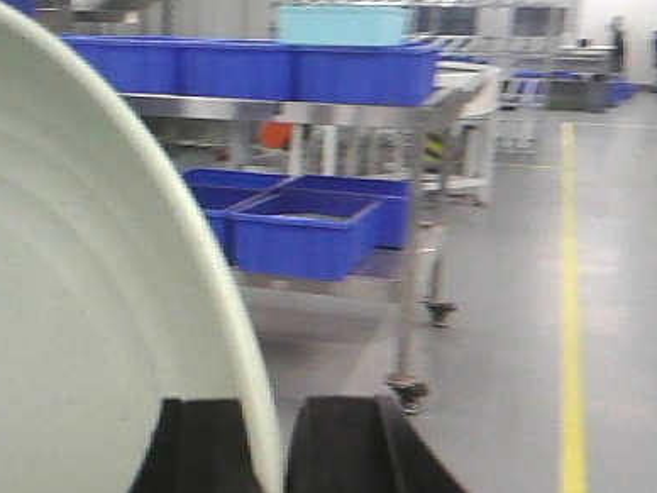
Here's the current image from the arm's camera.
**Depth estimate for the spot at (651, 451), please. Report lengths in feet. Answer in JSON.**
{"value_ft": 7.1}

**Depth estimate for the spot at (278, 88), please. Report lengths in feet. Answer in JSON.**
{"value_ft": 6.6}

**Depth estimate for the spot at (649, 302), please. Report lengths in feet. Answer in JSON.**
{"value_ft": 10.3}

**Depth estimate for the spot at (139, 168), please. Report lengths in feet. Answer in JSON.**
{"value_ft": 0.4}

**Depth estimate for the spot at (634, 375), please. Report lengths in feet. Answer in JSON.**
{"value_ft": 8.4}

